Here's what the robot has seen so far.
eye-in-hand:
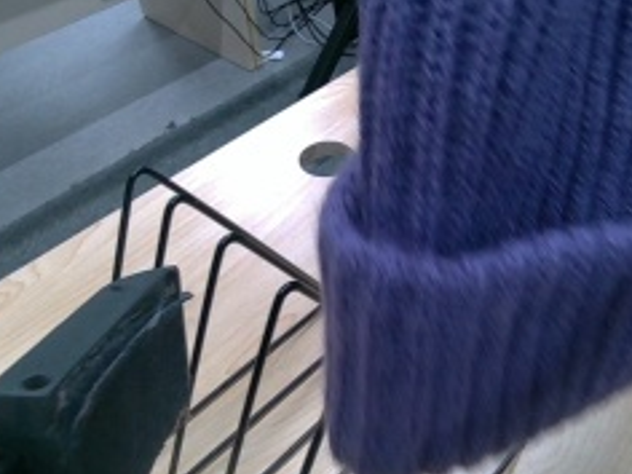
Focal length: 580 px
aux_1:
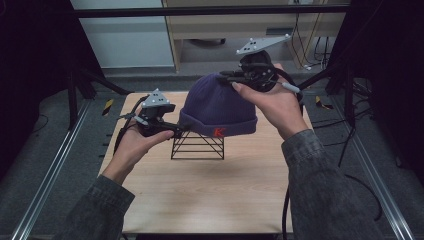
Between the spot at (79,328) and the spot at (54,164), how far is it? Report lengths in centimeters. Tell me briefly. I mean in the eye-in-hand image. Around 157.2 centimeters.
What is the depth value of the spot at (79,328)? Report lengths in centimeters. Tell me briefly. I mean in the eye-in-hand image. Roughly 7.7 centimeters from the viewpoint.
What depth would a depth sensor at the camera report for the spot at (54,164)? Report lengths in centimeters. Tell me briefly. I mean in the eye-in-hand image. Depth: 150.9 centimeters.
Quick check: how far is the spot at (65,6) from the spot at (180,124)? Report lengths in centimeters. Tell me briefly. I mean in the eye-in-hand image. Close to 37.7 centimeters.
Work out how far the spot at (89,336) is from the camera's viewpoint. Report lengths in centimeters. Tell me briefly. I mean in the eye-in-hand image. It's 7.6 centimeters away.
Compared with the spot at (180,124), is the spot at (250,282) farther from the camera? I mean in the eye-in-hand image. No.
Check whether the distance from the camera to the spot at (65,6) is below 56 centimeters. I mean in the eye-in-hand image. No.
